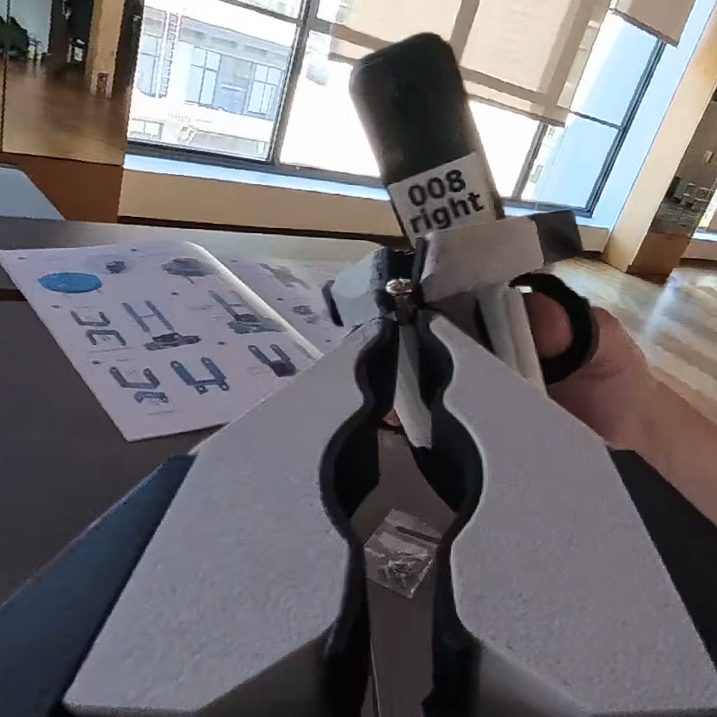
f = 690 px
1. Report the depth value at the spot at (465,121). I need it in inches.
Its depth is about 11.1 inches.
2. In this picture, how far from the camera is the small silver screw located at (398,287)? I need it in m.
The depth is 0.145 meters.
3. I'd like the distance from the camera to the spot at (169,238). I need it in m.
Somewhere near 0.774 meters.
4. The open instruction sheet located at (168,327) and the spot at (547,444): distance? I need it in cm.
Around 51.1 centimeters, point to point.
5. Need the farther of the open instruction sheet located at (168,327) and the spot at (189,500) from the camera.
I'd go with the open instruction sheet located at (168,327).
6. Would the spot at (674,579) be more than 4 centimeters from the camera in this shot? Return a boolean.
True
